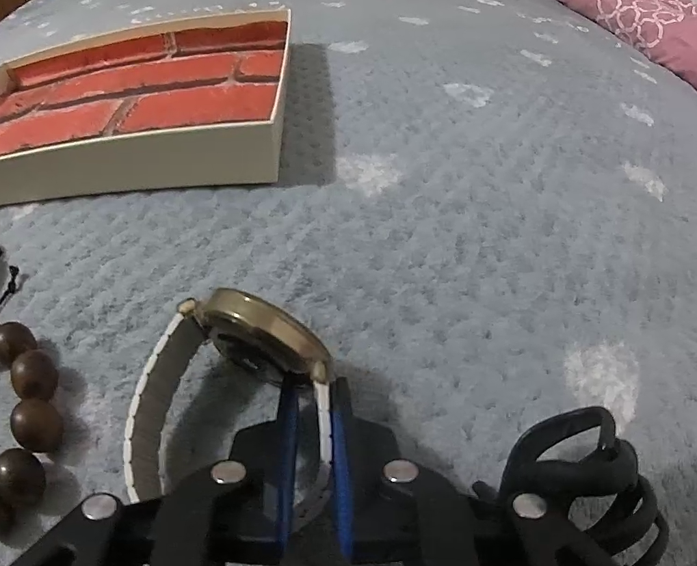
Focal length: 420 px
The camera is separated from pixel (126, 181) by 191 mm.
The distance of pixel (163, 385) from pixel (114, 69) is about 350 mm.
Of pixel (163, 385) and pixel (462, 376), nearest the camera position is pixel (163, 385).
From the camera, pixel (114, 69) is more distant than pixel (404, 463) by 239 mm.
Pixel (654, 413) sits 125 mm from the camera.
